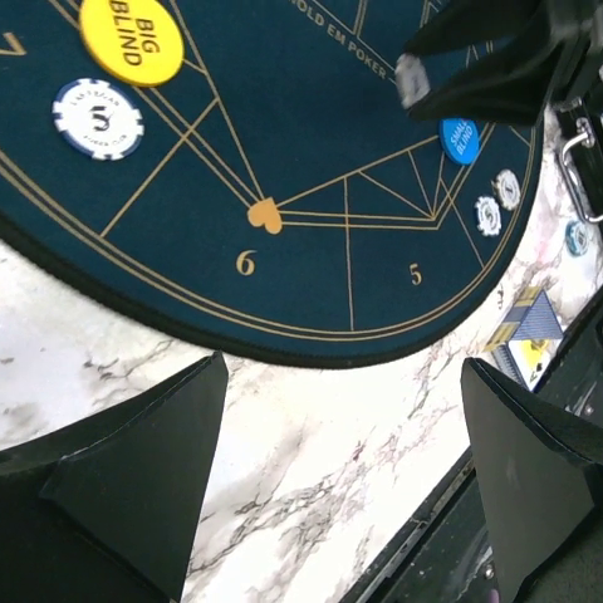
<question>Tell me the distance between the camera and the yellow disc. Use a full sentence.</question>
<answer>The distance from the camera to the yellow disc is 25.4 centimetres.</answer>
<question>Determine if the end effector, advanced 9 centimetres along its pointing direction, would still be short of the chip at pixel column 97, row 118.</question>
<answer>yes</answer>
<question>Measure the sideways offset of the chip at pixel column 97, row 118 from the jaws. Use a full sentence.</question>
<answer>Lining my fingers up with the chip at pixel column 97, row 118 takes a sideways move of 12.6 centimetres to the left.</answer>
<question>Is the yellow disc leftwards compared to the claw?</question>
<answer>yes</answer>
